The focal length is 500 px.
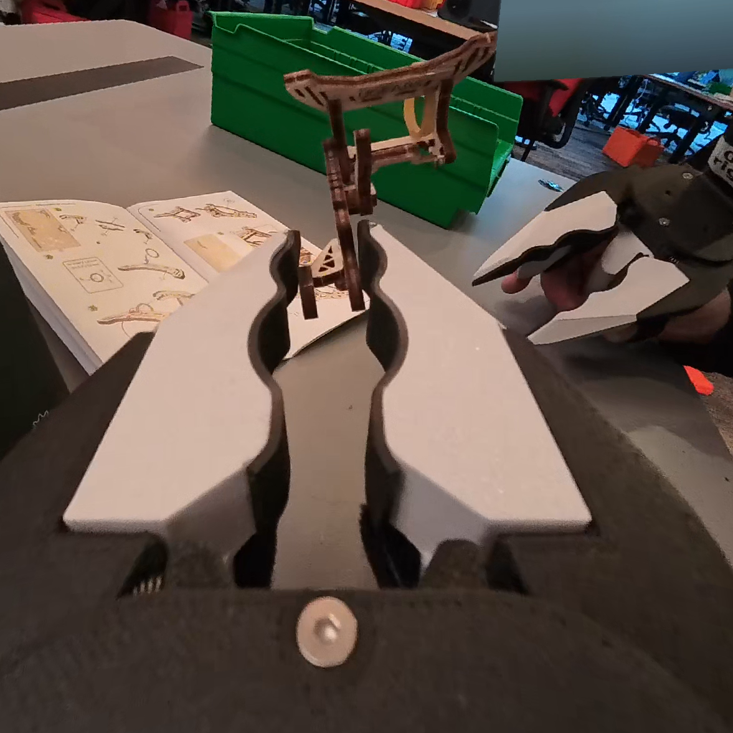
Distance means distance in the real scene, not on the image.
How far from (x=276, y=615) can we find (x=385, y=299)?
2.45 inches

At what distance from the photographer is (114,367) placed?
0.084 metres

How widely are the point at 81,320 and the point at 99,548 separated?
0.605ft

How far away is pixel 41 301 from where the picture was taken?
0.227 metres

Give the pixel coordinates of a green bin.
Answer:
(354, 106)

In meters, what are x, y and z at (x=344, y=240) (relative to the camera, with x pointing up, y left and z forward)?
(0.037, 0.006, 0.138)

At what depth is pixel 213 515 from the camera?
0.069 meters

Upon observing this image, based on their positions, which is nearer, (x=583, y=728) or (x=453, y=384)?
(x=583, y=728)

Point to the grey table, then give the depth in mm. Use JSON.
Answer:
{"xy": [95, 139], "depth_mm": 370}

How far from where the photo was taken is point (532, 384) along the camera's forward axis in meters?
0.086

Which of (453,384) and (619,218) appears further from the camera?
(619,218)

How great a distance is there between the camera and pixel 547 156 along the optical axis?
12.575 ft

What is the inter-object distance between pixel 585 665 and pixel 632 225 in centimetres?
32.0

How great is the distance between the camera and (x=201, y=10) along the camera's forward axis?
338.2 centimetres

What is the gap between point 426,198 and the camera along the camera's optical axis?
43.8 cm

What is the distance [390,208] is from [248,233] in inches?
6.63

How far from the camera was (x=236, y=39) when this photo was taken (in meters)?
0.404

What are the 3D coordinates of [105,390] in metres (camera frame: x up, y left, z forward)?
(-0.003, 0.042, 0.080)
